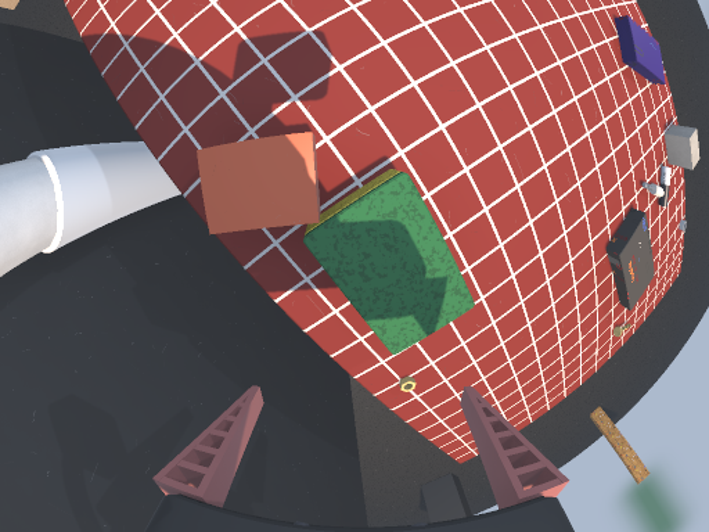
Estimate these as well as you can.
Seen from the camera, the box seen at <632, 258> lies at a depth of 186 millimeters.
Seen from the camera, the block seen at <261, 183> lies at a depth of 129 millimeters.
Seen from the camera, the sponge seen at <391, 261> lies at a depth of 151 millimeters.
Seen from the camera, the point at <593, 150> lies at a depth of 162 millimeters.
